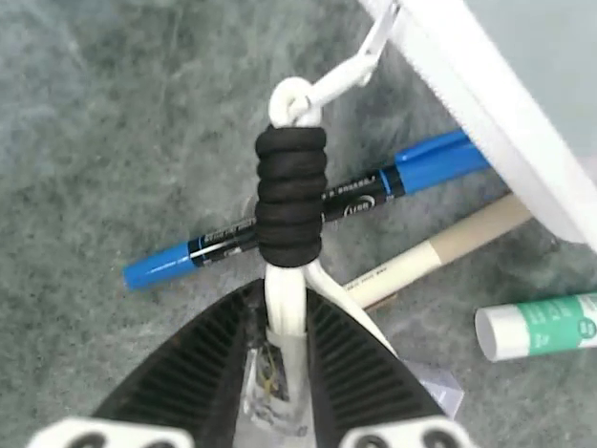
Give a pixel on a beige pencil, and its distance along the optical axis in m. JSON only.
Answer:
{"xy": [444, 248], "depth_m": 0.151}

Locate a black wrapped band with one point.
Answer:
(292, 192)

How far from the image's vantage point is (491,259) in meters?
0.160

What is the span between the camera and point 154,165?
148mm

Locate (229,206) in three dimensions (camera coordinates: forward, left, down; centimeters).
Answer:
(15.3, 2.4, -0.6)

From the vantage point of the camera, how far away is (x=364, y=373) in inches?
3.68

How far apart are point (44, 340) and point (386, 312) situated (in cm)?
13.2

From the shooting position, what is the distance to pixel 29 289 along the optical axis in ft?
0.533

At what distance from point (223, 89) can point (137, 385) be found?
0.094 m

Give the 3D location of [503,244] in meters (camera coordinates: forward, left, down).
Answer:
(0.158, -0.076, 0.007)

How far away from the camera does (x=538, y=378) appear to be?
176 millimetres

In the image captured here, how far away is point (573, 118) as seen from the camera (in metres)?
0.145

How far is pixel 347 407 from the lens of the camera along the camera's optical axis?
0.284ft

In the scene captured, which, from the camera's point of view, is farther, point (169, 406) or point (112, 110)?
point (112, 110)

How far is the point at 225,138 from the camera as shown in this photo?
14.6 centimetres

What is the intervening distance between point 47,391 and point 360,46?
177 mm

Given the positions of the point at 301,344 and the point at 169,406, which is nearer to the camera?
the point at 169,406

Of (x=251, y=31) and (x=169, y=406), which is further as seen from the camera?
(x=251, y=31)

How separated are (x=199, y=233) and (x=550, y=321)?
5.13 inches

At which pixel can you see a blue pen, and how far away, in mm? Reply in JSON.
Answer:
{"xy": [223, 243], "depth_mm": 149}
